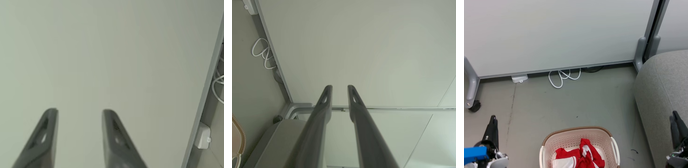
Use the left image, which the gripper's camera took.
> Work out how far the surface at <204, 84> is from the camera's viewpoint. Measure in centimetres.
82.3
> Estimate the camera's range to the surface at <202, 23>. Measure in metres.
0.731
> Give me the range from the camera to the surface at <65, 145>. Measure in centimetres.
85.8
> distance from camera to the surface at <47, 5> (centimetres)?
64.5
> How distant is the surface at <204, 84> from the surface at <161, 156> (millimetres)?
334
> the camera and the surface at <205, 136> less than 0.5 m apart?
No.
